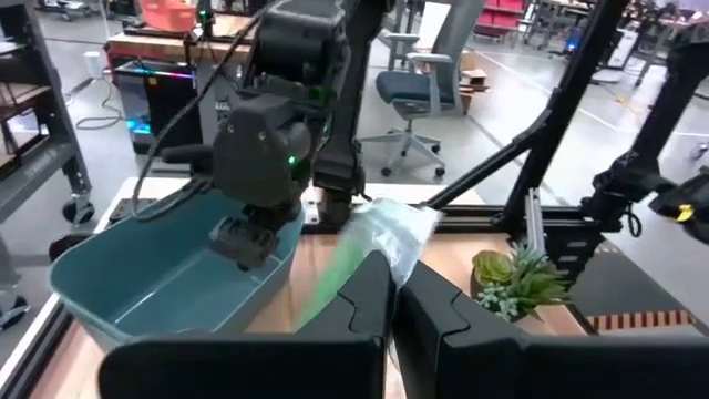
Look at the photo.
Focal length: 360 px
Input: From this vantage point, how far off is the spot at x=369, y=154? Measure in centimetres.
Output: 287.7
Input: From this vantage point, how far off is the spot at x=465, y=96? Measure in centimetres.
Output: 383.3
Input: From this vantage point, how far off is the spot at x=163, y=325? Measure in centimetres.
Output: 47.2
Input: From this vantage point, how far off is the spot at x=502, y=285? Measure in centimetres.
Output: 52.0
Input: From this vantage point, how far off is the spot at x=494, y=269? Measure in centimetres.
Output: 53.5
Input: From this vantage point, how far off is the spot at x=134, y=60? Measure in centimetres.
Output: 220.5
